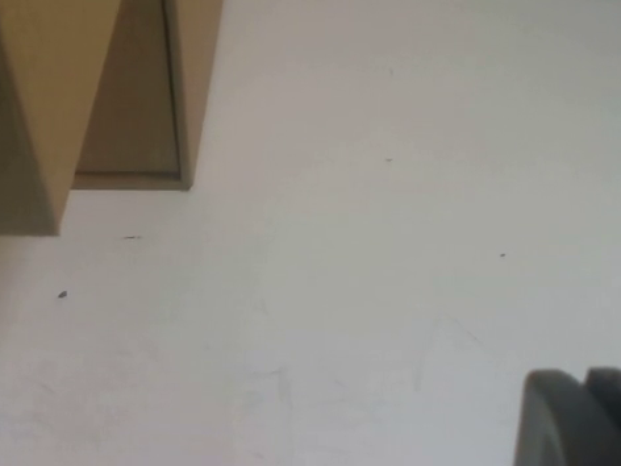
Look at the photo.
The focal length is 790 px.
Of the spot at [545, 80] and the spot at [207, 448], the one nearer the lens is the spot at [207, 448].
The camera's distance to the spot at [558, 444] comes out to 0.093 m.
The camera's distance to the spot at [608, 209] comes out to 0.394 m.
